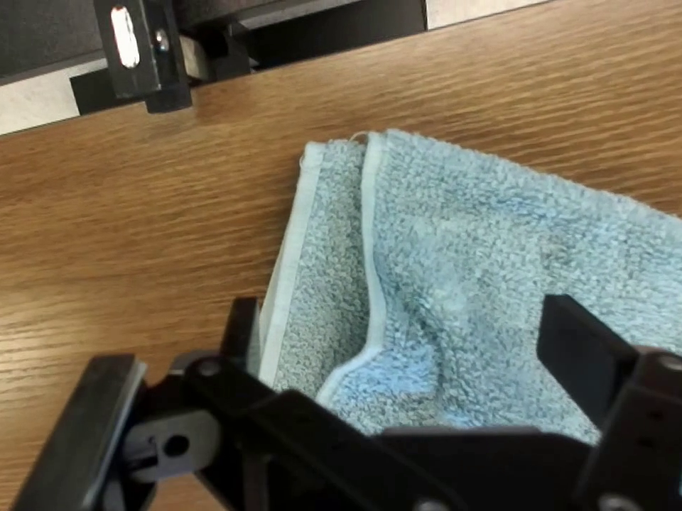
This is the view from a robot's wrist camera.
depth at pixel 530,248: 0.205 m
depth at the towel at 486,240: 0.206 m
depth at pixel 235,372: 0.109 m
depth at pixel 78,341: 0.245 m
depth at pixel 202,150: 0.219 m
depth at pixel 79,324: 0.243 m
